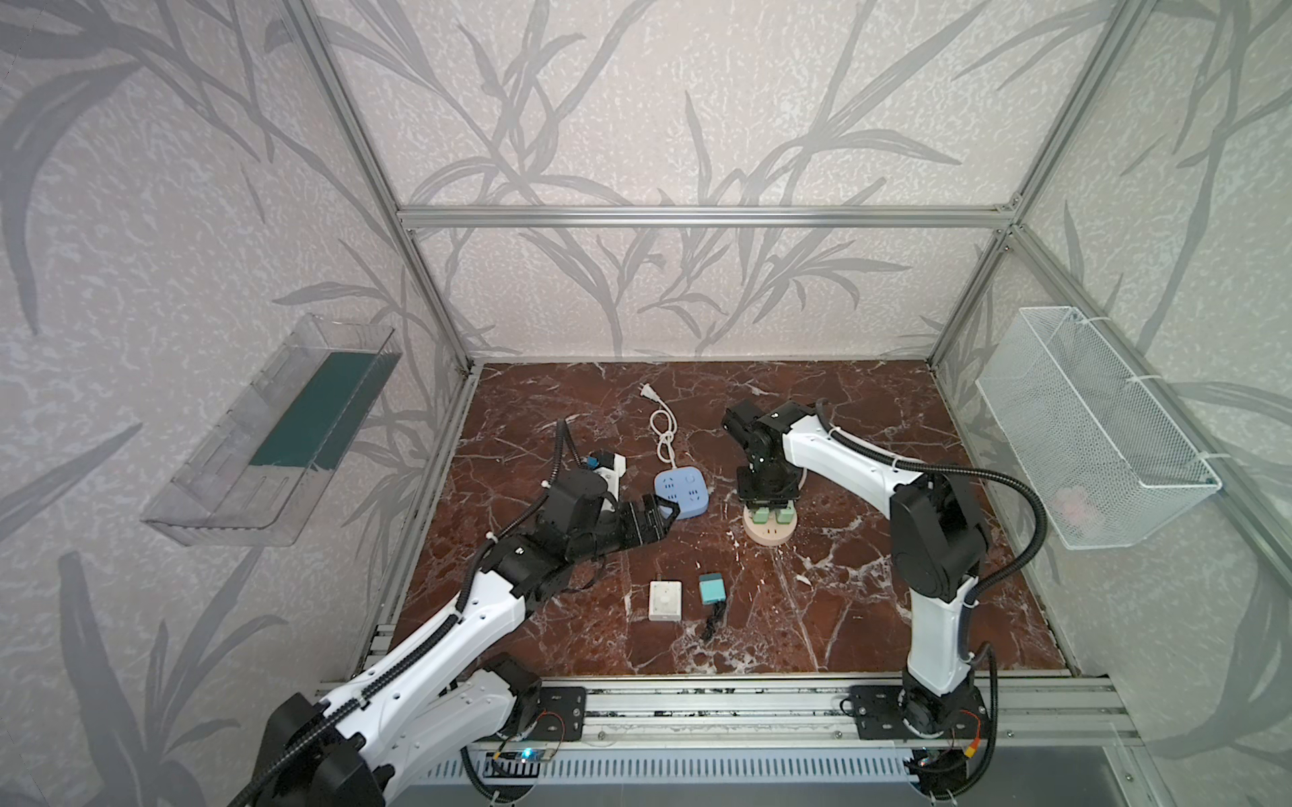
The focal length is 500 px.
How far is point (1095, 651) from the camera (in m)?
0.815
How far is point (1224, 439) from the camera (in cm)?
62.2
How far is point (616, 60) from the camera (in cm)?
78.7
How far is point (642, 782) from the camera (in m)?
0.704
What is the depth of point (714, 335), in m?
1.230
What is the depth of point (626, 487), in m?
1.014
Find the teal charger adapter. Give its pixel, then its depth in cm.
(711, 585), 86.9 cm
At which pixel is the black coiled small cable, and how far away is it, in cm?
(720, 609), 84.1 cm
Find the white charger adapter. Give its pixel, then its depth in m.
(665, 598), 0.840 m
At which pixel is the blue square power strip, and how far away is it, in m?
(688, 487), 0.978 m
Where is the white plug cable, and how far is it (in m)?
(663, 423), 1.113 m
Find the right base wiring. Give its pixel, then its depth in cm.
(947, 772), 72.5 cm
